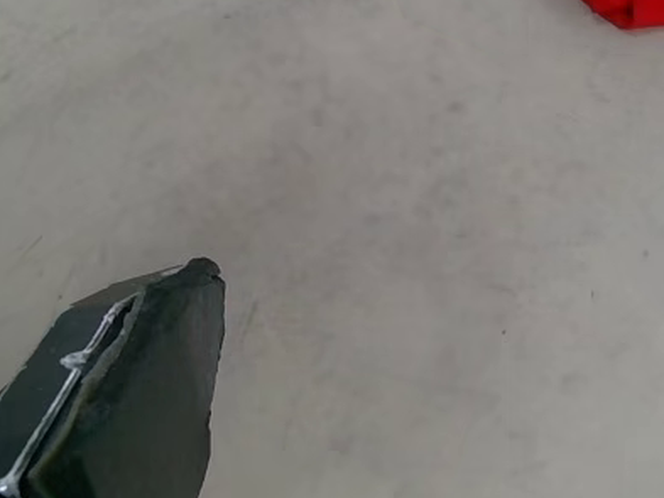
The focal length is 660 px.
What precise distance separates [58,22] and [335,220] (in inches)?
4.38

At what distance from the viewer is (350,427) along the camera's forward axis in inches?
6.23

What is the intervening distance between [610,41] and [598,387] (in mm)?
115

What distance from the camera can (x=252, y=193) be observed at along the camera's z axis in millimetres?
185

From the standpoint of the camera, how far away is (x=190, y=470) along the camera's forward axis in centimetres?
8.5

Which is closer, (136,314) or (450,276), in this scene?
(136,314)

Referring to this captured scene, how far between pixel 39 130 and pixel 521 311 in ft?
0.47

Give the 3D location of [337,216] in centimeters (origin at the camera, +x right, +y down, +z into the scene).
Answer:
(0.2, -0.9, 18.2)

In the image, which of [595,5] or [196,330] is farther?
[595,5]

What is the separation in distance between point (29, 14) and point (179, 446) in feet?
0.59

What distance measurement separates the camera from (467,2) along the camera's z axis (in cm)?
21.3

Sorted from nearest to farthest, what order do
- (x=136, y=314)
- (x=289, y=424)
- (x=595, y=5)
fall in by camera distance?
(x=136, y=314) < (x=289, y=424) < (x=595, y=5)

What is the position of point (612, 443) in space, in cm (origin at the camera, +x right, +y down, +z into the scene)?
(6.6, 4.6, 15.4)

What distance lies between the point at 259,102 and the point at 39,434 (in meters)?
0.15

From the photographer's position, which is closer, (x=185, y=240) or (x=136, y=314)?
(x=136, y=314)

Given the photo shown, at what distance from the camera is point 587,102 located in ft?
0.64

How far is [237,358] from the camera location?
16.6cm

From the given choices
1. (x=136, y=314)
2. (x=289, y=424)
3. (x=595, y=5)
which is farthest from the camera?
(x=595, y=5)

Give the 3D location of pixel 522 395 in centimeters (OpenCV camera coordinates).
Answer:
(4.7, 3.6, 16.0)

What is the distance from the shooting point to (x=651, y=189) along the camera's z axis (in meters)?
0.18

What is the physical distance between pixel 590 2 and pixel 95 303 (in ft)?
0.65

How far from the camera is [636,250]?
0.575ft

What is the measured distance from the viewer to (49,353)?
70 mm
